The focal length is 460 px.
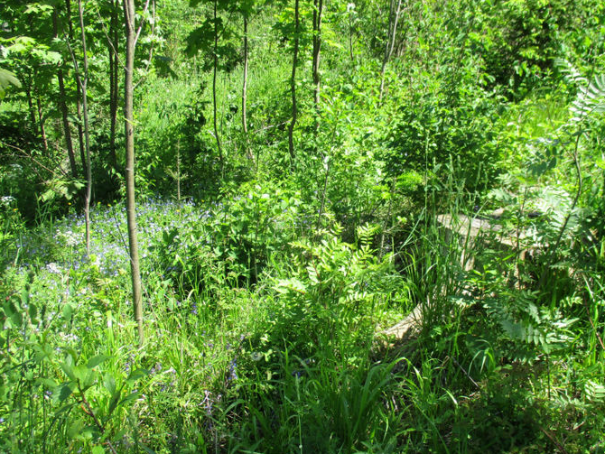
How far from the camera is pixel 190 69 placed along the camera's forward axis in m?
9.44

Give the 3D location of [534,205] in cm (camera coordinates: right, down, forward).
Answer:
(111, -10, 216)

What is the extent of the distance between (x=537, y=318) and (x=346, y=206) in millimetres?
1997

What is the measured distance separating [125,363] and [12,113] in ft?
14.0

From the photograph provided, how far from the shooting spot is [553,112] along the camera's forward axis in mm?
4986

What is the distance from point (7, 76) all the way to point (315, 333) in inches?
64.8

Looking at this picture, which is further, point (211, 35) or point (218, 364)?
point (211, 35)

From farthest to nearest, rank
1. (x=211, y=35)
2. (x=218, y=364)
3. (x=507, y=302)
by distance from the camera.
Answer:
(x=211, y=35), (x=218, y=364), (x=507, y=302)

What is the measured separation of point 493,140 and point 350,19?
4496mm

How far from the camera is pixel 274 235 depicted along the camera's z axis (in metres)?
3.26

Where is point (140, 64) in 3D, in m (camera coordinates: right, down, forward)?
(-1.45, -1.46, 4.23)

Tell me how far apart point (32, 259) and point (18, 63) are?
1858 mm

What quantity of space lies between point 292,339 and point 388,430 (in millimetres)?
716

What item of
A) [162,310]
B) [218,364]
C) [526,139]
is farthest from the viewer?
[526,139]

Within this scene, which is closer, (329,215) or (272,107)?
(329,215)

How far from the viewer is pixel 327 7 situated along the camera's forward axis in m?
6.13

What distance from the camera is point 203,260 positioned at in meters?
3.07

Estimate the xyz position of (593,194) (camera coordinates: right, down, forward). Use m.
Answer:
(1.53, -0.17, 2.35)

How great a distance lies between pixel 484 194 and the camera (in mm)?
3075

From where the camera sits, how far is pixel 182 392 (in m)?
2.18

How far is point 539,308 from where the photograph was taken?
6.49 feet

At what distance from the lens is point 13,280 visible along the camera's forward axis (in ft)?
9.19
